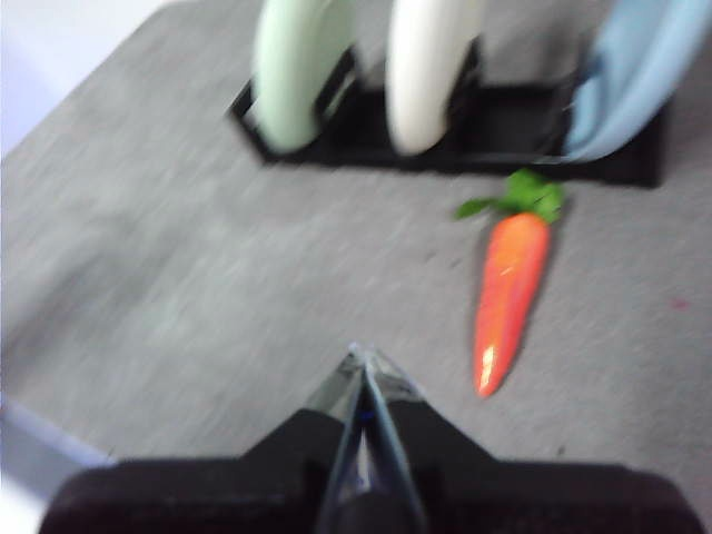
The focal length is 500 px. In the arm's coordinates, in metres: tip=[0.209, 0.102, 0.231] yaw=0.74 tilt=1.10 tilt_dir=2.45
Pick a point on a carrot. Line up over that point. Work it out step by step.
Carrot: pixel (508, 282)
Spot straight below the gripper: below the picture
Offset right in the picture ≈ 0.058 m
Offset up in the picture ≈ 0.160 m
Picture right, in the arm's axes = (cos(yaw), sin(yaw)) = (cos(0.74), sin(0.74)) = (0.738, 0.674)
Picture up, in the arm's axes = (-sin(yaw), cos(yaw)) = (-0.674, 0.738)
Move = offset right * picture right + offset up * picture up = 0.058 * (0.738, 0.674) + 0.160 * (-0.674, 0.738) = (-0.065, 0.157) m
New position = tip + move = (0.209, 0.102) + (-0.065, 0.157) = (0.144, 0.259) m
Length of the move = sqrt((-0.065)^2 + 0.157^2) = 0.170 m
Already lined up (within 0.02 m)? 0.170 >= 0.02, so no
